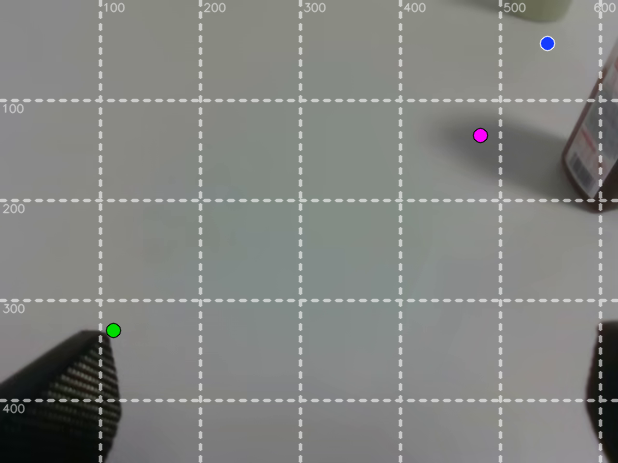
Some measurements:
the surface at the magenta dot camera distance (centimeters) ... 40
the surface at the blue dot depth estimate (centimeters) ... 47
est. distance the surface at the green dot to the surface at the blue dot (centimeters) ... 38
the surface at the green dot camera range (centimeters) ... 31
